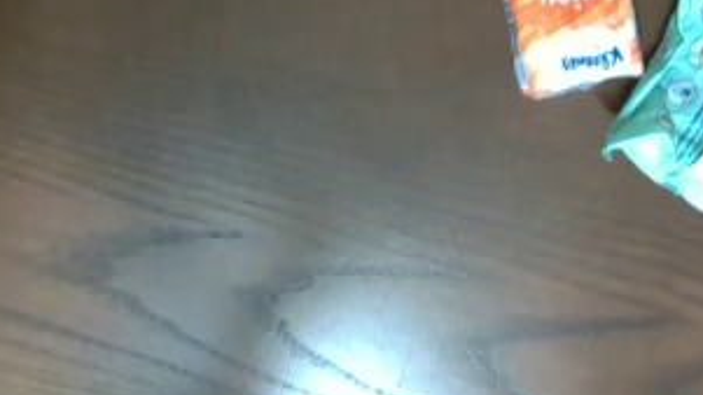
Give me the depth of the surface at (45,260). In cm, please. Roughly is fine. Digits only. 39
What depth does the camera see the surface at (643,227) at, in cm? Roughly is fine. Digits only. 37
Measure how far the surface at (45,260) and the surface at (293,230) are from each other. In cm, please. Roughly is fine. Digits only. 13
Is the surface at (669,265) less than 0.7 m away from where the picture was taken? Yep
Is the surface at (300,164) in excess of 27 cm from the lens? Yep
